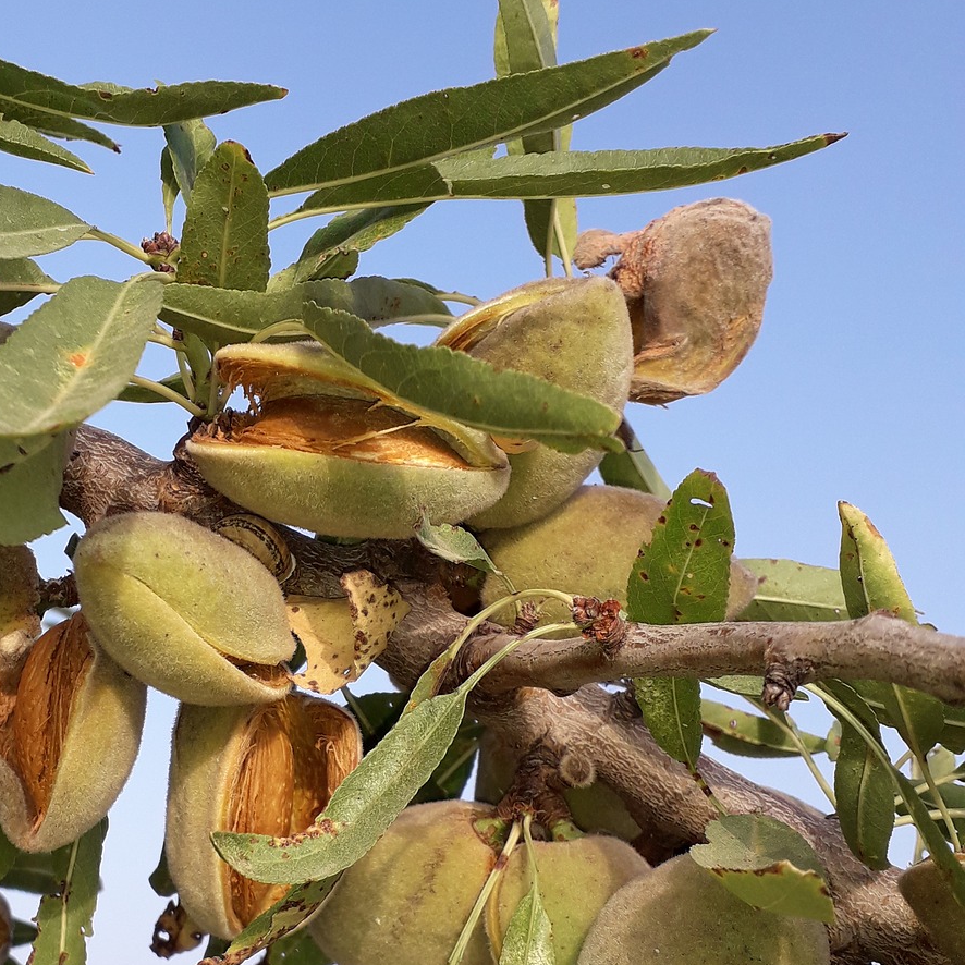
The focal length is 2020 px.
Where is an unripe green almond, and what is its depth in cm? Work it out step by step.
Position in the image: (585, 551)
Edges: (490, 553), (735, 560)
Span in the image = √((735 − 490)² + (560 − 553)²) = 245 px
Actual span ≈ 3.5 cm
Depth = focal length × actual span ÷ span in the image = 2020 × 3.5 ÷ 245 = 28.9 cm
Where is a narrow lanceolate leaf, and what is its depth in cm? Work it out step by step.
Position in the image: (556, 174)
Edges: (292, 212), (835, 142)
Span in the image = √((835 − 292)² + (212 − 142)²) = 547 px
Actual span ≈ 7.3 cm
Depth = focal length × actual span ÷ span in the image = 2020 × 7.3 ÷ 547 = 27.0 cm
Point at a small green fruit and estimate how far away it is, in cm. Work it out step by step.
Position in the image: (337, 452)
Edges: (219, 416), (496, 497)
Span in the image = √((496 − 219)² + (497 − 416)²) = 289 px
Actual span ≈ 3.7 cm
Depth = focal length × actual span ÷ span in the image = 2020 × 3.7 ÷ 289 = 25.9 cm
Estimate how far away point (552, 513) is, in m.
0.28
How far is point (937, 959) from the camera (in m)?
0.27
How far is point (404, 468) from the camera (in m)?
0.25
